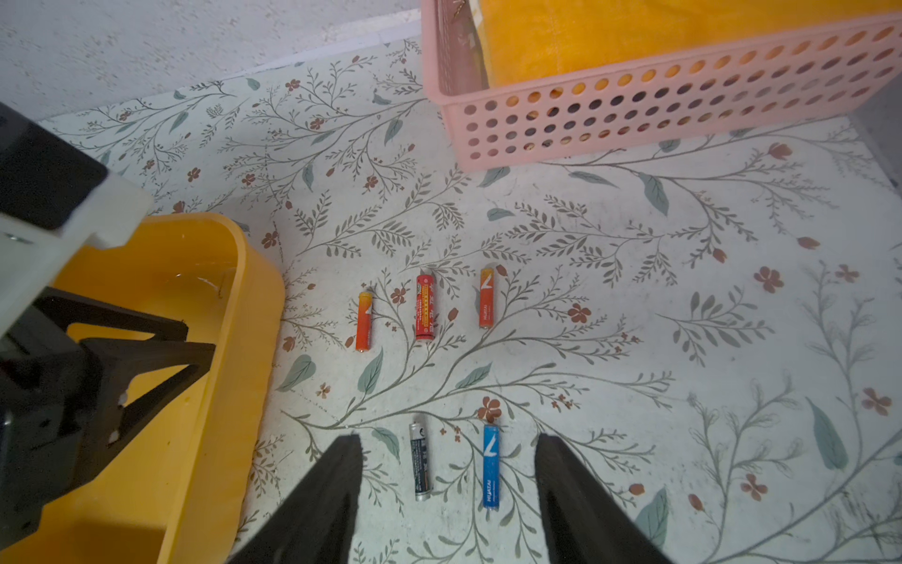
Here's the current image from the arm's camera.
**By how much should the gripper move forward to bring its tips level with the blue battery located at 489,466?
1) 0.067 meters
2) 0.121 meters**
1

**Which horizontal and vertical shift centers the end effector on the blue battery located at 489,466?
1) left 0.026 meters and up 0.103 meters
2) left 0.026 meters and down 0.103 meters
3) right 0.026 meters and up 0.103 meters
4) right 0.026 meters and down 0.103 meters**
4

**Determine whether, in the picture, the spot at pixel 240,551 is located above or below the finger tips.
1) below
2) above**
1

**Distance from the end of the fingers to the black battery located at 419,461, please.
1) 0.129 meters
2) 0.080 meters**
1

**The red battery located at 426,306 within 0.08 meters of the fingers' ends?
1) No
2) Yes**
1

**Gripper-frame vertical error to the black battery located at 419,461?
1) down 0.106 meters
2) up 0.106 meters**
1

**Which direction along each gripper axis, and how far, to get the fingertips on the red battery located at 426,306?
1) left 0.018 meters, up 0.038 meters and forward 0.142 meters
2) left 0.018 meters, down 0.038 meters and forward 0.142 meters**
2

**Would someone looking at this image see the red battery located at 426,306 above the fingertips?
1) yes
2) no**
1

